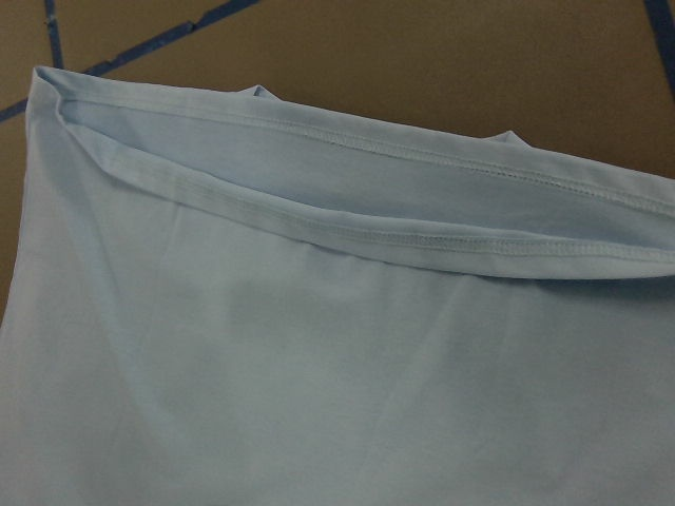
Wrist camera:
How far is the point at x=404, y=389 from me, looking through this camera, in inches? ~10.7 inches
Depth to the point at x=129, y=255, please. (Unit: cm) ~34.1 centimetres
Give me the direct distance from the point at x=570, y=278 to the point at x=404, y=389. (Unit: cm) ~10.5 centimetres
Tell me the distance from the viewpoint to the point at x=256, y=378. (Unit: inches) ~11.9 inches
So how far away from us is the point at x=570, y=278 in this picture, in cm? ~24.5 centimetres
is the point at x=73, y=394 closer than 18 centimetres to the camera nope
